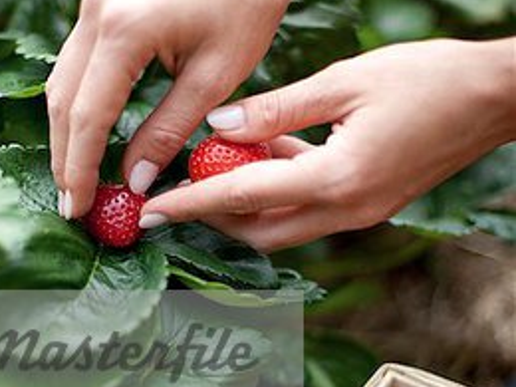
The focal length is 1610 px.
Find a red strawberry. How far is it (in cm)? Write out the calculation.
Position in the image: (223, 157)
Edge pixels: (189, 163), (268, 147)
Size in pixels = √((268 - 189)² + (163 - 147)²) = 81 px
Physical size ≈ 3.0 cm
Distance = focal length · physical size / size in pixels = 1610 · 3.0 / 81 = 59.6 cm
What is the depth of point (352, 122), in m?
0.57
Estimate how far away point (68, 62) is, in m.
0.58
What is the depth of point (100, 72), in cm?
56.4
